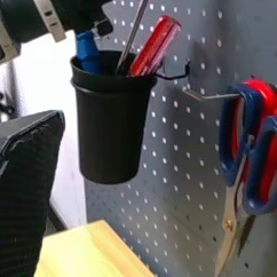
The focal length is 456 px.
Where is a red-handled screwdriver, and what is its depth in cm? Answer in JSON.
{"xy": [153, 46], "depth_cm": 41.6}
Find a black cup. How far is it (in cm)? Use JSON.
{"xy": [112, 124], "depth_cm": 42.6}
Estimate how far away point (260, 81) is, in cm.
34.0
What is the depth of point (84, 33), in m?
0.384
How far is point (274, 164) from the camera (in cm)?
31.4
